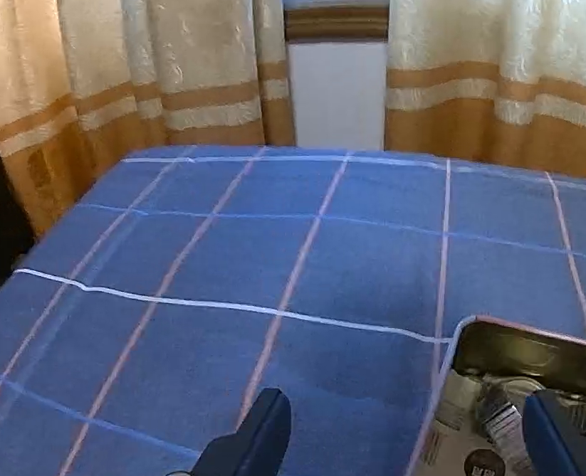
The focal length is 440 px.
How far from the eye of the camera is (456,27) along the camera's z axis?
1.921ft

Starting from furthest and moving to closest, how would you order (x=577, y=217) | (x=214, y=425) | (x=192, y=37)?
(x=192, y=37) > (x=577, y=217) > (x=214, y=425)

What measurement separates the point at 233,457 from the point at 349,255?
0.678 ft

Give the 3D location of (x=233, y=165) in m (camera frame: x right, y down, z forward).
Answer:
(-0.057, -0.068, 0.408)

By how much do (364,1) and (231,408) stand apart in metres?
0.694

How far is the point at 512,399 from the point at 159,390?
17.8 centimetres

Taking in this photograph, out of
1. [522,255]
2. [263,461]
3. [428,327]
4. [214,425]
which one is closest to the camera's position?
[263,461]

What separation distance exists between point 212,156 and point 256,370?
0.874 ft

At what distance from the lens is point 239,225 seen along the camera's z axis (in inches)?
12.76

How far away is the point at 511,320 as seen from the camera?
0.721 ft

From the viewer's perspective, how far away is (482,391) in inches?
6.95

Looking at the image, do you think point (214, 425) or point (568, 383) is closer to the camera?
point (568, 383)

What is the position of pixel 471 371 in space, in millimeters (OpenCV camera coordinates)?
(83, 63, 186)

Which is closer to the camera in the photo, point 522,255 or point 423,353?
point 423,353

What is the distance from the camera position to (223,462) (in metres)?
0.080

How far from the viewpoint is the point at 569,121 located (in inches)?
22.19

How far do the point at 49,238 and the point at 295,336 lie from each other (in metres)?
0.266

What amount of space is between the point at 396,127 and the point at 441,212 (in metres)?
0.395

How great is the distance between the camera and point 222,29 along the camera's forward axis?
0.593m

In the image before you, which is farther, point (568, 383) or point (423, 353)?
point (423, 353)

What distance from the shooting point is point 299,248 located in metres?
0.291

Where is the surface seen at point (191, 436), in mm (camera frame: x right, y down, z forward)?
(-53, 92, 192)

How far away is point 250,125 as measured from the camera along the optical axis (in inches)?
26.98
